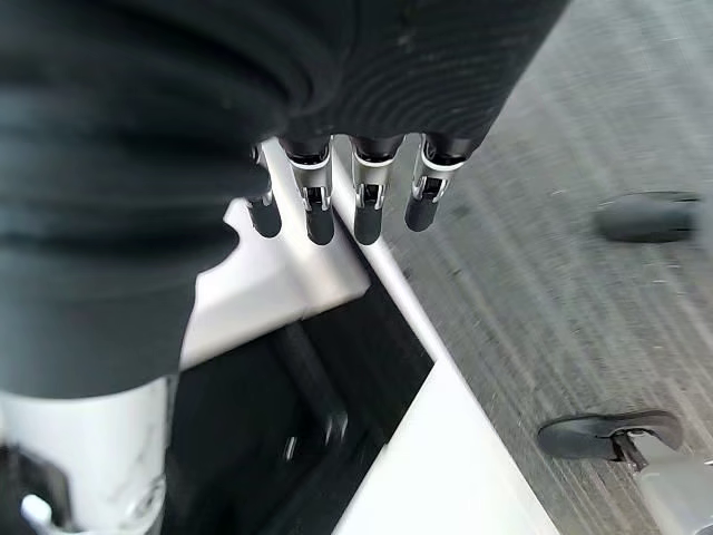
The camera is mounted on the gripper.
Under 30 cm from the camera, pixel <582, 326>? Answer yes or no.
No.
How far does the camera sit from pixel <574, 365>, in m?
Depth: 0.593 m.
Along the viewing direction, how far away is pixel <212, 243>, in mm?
Pixel <212, 243> sits about 63 mm away.
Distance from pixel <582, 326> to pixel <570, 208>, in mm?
The distance is about 190 mm.
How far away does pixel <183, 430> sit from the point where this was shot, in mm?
198 mm, roughly.
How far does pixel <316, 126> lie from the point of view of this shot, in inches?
Looks like 3.1 in.
